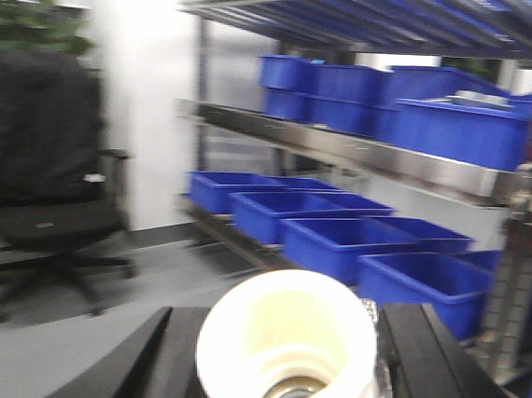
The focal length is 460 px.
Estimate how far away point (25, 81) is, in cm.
227.7
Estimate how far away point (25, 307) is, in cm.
253.8
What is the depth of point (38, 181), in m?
2.42
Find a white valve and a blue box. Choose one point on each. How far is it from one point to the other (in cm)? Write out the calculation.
White valve: at (287, 349), depth ≈ 10.2 cm
Blue box: at (444, 281), depth ≈ 153.3 cm
Difference in the image plane ≈ 56.5 cm
Depth difference = 153.3 − 10.2 = 143.1 cm
Straight-line distance = √(difference in the image plane² + depth difference²) = √(56.5² + 143.1²) = 153.9 cm
